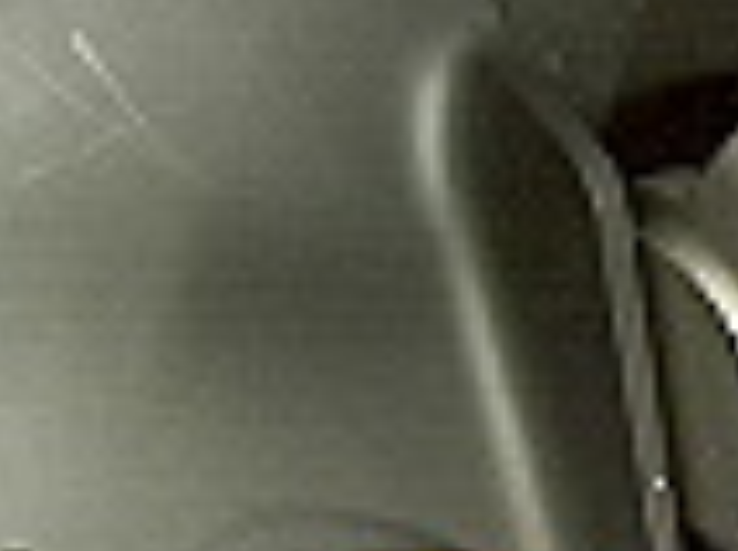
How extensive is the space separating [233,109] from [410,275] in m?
0.069

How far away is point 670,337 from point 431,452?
3.22 inches

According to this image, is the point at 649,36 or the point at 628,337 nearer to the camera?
the point at 628,337

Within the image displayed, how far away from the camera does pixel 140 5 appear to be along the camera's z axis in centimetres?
25.7

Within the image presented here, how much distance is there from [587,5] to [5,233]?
0.661 ft

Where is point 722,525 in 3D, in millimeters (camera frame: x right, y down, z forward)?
(107, 76, 270)

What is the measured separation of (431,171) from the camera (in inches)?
11.02

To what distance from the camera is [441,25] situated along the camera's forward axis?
279 mm

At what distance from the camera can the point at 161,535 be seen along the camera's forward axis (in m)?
0.269

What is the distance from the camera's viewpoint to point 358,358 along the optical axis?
0.921 ft

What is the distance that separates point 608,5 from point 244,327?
17.3 centimetres

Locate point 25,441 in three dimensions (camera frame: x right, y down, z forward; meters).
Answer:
(-0.087, 0.043, 0.256)

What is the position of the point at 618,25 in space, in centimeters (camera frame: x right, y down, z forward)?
(9.0, -9.0, 32.7)

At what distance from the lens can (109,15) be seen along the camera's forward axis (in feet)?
0.835

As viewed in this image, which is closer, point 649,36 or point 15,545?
point 15,545

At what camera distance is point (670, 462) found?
0.929 ft

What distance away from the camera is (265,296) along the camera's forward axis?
0.272m

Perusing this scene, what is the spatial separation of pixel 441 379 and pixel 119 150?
11.3 centimetres

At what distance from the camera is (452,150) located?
0.911ft

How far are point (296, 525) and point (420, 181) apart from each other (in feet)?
0.355

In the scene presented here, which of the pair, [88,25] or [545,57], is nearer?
[88,25]
